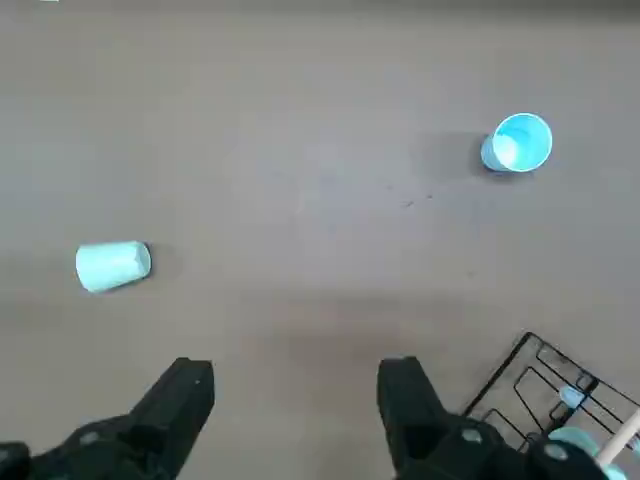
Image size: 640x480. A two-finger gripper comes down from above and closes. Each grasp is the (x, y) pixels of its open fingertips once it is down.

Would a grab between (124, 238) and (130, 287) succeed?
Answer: Yes

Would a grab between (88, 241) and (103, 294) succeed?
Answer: Yes

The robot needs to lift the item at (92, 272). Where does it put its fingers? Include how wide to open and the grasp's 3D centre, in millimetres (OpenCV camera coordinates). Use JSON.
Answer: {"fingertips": [[115, 238], [130, 285]], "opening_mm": 75, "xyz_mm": [-308, 28, 594]}

